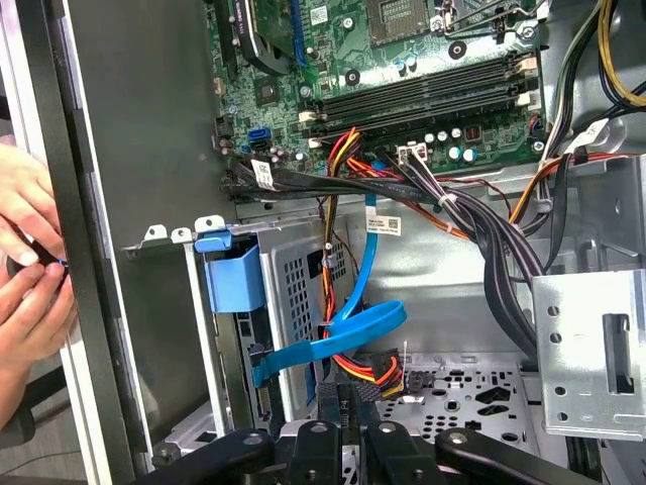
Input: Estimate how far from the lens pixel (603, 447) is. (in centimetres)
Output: ~16.7 centimetres
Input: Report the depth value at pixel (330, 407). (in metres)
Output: ~0.135 metres
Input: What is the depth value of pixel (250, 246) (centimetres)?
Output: ~20.4 centimetres
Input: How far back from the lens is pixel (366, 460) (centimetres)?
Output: ~11.1 centimetres
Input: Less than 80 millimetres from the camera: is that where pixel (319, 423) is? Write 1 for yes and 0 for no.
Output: 0
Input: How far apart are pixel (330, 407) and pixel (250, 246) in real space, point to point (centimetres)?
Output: ~9.7 centimetres
